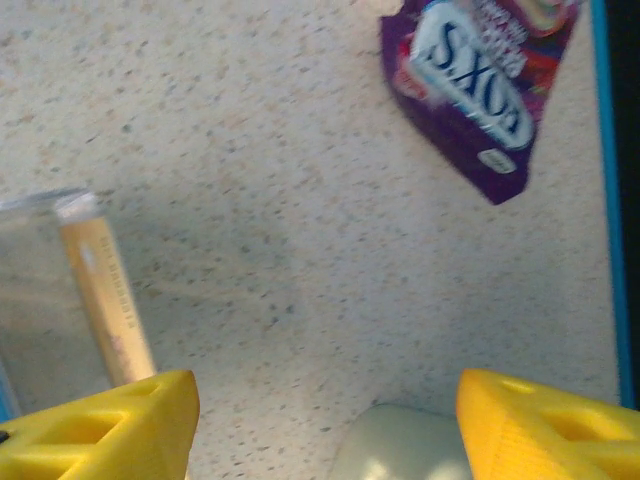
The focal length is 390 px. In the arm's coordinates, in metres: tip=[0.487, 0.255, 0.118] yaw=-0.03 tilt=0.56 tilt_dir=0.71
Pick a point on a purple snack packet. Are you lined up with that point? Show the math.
Purple snack packet: at (480, 80)
Going straight down, the gripper lands at: (234, 300)
Gap right in the picture ≈ 0.110 m
Gap up in the picture ≈ 0.103 m
Picture right, in the arm's axes = (cos(yaw), sin(yaw)) = (cos(-0.03), sin(-0.03)) = (1.000, -0.030)
Picture up, in the arm's axes = (-sin(yaw), cos(yaw)) = (0.030, 1.000)
Move = gap right · picture right + gap up · picture up = 0.110 · (1.000, -0.030) + 0.103 · (0.030, 1.000) = (0.113, 0.100) m
Goal = tip + move = (0.487, 0.255) + (0.113, 0.100) = (0.600, 0.355) m
Distance to move = √(0.113² + 0.100²) = 0.151 m
Lined up (within 0.02 m)? 0.151 ≥ 0.02, so no
